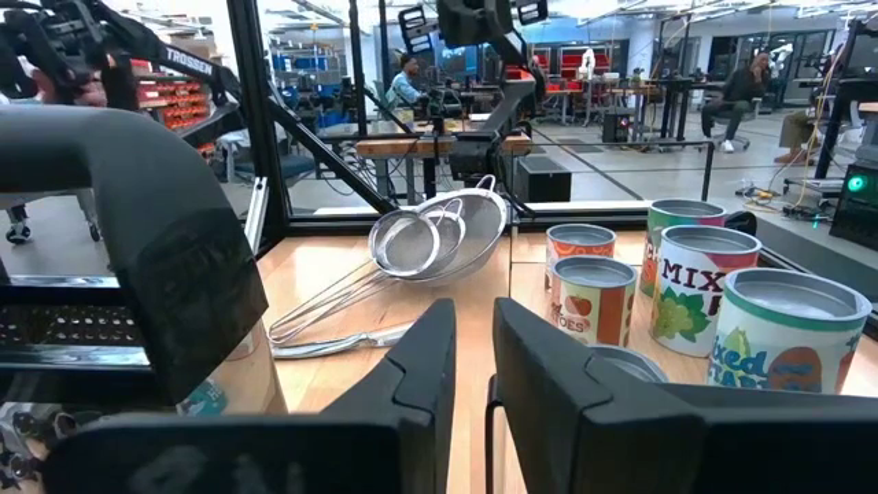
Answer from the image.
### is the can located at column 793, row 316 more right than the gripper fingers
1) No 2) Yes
2

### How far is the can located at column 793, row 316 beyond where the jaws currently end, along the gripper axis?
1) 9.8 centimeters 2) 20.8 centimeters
1

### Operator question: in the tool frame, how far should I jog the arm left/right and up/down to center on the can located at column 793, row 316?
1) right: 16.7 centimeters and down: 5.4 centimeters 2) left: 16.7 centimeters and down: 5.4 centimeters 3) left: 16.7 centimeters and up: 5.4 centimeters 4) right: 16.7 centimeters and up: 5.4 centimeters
1

